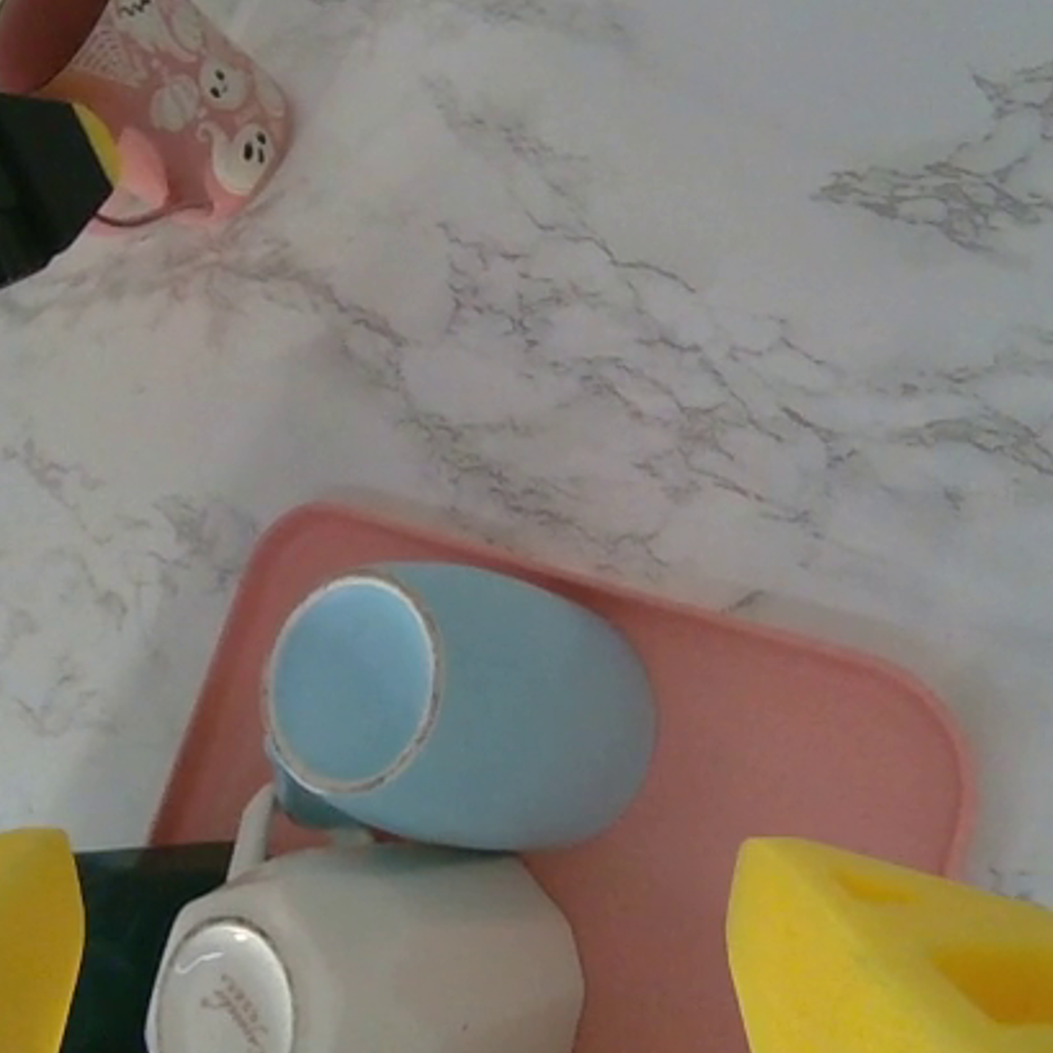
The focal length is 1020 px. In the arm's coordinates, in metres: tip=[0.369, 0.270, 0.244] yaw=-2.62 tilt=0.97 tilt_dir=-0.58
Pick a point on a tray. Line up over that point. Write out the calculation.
Tray: at (791, 735)
Spot straight below the gripper: (880, 906)
Error right in the image ~ -0.015 m
Error up in the image ~ 0.046 m
Image right, in the arm's axes = (cos(yaw), sin(yaw)) = (cos(-2.62), sin(-2.62)) = (-0.867, -0.498)
Image up, in the arm's axes = (-sin(yaw), cos(yaw)) = (0.498, -0.867)
Move = error right * image right + error up * image up = -0.015 * (-0.867, -0.498) + 0.046 * (0.498, -0.867) = (0.036, -0.032) m
Target = tip + move = (0.369, 0.270) + (0.036, -0.032) = (0.405, 0.238) m
Length of the move = sqrt(0.036**2 + (-0.032)**2) = 0.048 m
Lined up before moving (within 0.02 m)? 0.048 >= 0.02, so no
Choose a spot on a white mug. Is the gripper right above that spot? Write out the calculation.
White mug: at (361, 971)
Spot straight below the gripper: (880, 906)
Error right in the image ~ -0.099 m
Error up in the image ~ -0.015 m
Image right, in the arm's axes = (cos(yaw), sin(yaw)) = (cos(-2.62), sin(-2.62)) = (-0.867, -0.498)
Image up, in the arm's axes = (-sin(yaw), cos(yaw)) = (0.498, -0.867)
Move = error right * image right + error up * image up = -0.099 * (-0.867, -0.498) + (-0.015) * (0.498, -0.867) = (0.078, 0.062) m
Target = tip + move = (0.369, 0.270) + (0.078, 0.062) = (0.447, 0.332) m
Length of the move = sqrt(0.078**2 + 0.062**2) = 0.100 m
Lined up (within 0.02 m)? 0.100 >= 0.02, so no
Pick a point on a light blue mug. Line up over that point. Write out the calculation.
Light blue mug: at (454, 704)
Spot straight below the gripper: (880, 906)
Error right in the image ~ -0.070 m
Error up in the image ~ 0.045 m
Image right, in the arm's axes = (cos(yaw), sin(yaw)) = (cos(-2.62), sin(-2.62)) = (-0.867, -0.498)
Image up, in the arm's axes = (-sin(yaw), cos(yaw)) = (0.498, -0.867)
Move = error right * image right + error up * image up = -0.070 * (-0.867, -0.498) + 0.045 * (0.498, -0.867) = (0.083, -0.004) m
Target = tip + move = (0.369, 0.270) + (0.083, -0.004) = (0.452, 0.266) m
Length of the move = sqrt(0.083**2 + (-0.004)**2) = 0.083 m
Lined up before moving (within 0.02 m)? 0.083 >= 0.02, so no
